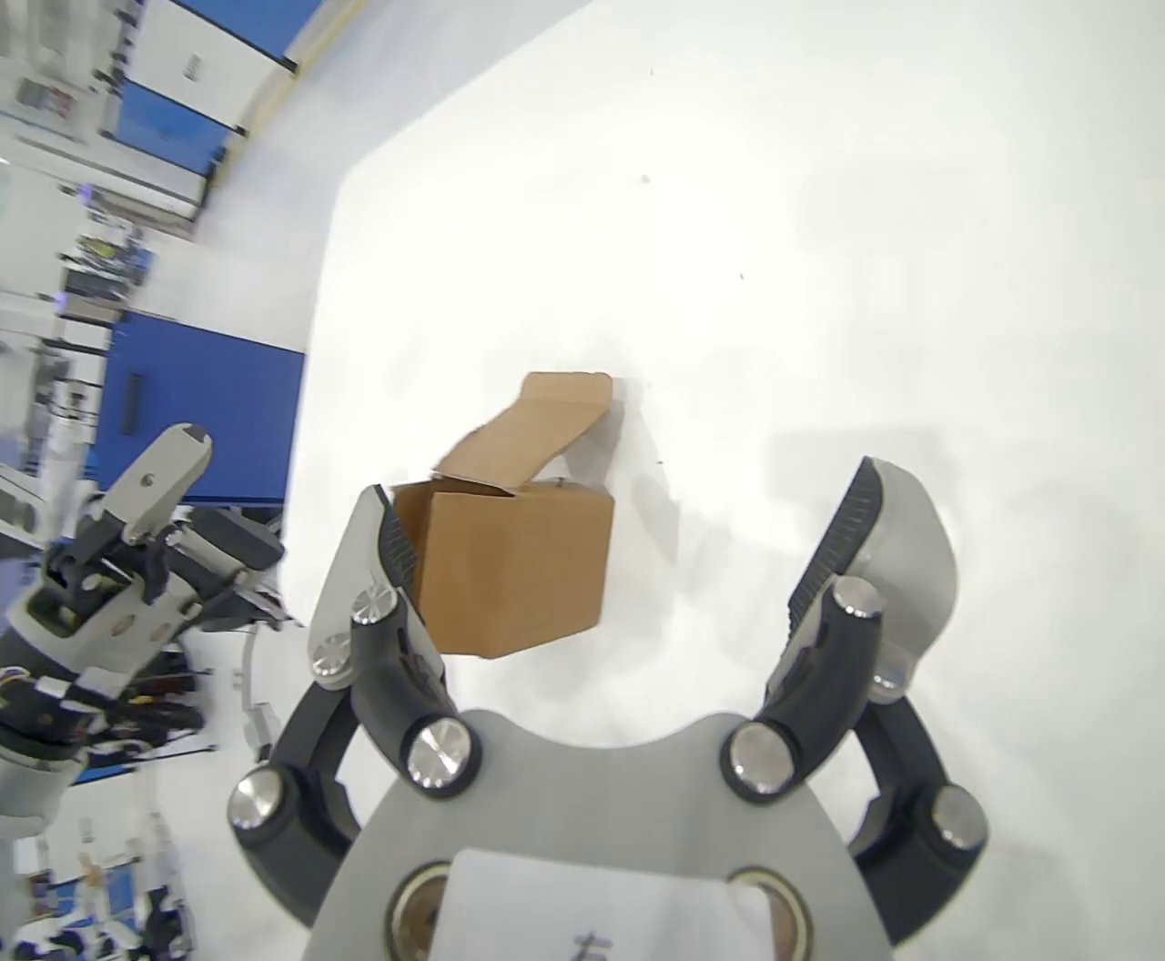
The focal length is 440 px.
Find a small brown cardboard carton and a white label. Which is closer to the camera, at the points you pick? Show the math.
Small brown cardboard carton: at (511, 555), depth ≈ 20.4 cm
White label: at (503, 905), depth ≈ 4.3 cm
Comparison: 4.3 < 20.4
Answer: white label
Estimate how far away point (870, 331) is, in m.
0.198
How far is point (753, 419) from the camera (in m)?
0.224
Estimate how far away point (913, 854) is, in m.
0.060
